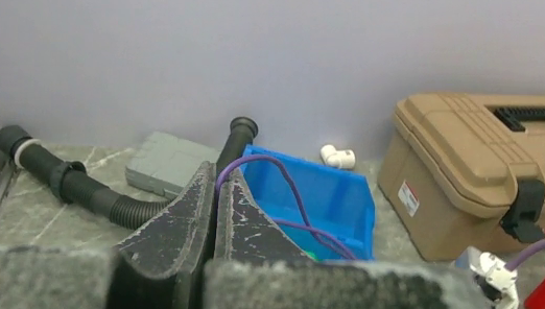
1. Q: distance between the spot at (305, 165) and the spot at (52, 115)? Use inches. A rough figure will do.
18 inches
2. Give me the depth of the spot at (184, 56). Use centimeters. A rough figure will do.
76 centimeters
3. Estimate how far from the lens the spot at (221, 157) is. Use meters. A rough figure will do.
0.76 meters
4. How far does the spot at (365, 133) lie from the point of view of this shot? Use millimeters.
932 millimeters
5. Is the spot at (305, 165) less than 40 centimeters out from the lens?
No
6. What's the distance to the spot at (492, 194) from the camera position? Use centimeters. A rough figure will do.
66 centimeters
